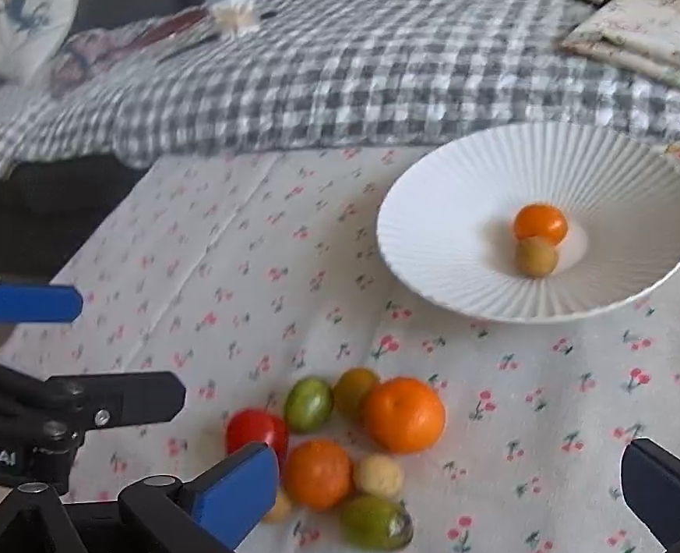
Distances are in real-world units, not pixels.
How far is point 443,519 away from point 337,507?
0.185 feet

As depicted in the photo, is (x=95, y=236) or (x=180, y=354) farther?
(x=95, y=236)

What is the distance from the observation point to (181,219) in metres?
0.560

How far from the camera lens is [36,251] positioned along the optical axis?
102.3 centimetres

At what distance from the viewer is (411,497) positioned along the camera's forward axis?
0.280 metres

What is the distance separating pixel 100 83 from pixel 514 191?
0.747m

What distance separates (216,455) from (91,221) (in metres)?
0.619

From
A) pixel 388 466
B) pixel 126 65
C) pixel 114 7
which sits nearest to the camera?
pixel 388 466

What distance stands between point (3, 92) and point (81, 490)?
1.247 m

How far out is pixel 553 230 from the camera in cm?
35.7

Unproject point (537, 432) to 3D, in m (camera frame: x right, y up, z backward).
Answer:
(0.102, -0.082, -0.284)

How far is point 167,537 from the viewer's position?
0.074 metres

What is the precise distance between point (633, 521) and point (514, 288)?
0.527 ft

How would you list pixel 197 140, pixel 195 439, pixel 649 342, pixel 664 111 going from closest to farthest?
pixel 649 342, pixel 195 439, pixel 664 111, pixel 197 140

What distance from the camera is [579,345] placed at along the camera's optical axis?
0.316 metres

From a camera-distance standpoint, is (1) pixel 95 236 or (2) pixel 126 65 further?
(2) pixel 126 65

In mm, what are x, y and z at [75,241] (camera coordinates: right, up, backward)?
(-449, 62, -907)

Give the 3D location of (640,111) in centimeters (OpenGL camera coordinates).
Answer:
(24.5, 14.2, -42.6)

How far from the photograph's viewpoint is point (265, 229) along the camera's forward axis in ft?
1.644

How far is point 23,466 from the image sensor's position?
0.460 ft

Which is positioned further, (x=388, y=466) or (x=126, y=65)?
(x=126, y=65)

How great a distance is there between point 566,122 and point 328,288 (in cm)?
24.3

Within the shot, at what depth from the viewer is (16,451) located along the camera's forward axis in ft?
0.459
